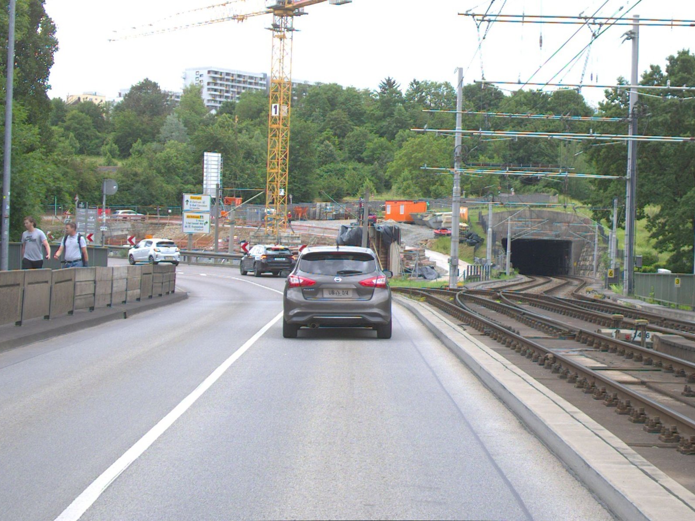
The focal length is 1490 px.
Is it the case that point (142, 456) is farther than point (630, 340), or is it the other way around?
point (630, 340)

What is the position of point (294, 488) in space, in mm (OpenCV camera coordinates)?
(-324, 1394, 9159)

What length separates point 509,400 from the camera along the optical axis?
47.9ft

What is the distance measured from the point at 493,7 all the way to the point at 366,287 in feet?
70.7

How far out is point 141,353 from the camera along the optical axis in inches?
790

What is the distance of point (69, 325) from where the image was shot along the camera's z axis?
23262 millimetres

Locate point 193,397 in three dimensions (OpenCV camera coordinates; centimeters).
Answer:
(-148, 132, 1441)

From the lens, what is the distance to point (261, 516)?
8298mm

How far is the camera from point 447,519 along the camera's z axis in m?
8.28

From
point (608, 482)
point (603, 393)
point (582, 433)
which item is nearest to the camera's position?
point (608, 482)

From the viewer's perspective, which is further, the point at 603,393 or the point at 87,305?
the point at 87,305

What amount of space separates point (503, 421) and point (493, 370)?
4144 mm

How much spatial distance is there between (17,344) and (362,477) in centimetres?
1089

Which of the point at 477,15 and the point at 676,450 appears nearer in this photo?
the point at 676,450

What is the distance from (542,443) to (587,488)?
2135 mm

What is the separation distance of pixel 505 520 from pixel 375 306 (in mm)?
14866

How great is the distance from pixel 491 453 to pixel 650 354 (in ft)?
36.0

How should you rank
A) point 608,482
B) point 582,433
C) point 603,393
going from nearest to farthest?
point 608,482 < point 582,433 < point 603,393

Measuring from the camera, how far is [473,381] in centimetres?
1669

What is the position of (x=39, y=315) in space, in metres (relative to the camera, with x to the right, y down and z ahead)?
(-4.64, 0.82, 22.48)

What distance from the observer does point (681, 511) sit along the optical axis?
7.88 m

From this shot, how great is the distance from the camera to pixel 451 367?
18647 mm

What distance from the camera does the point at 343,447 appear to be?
35.9 ft
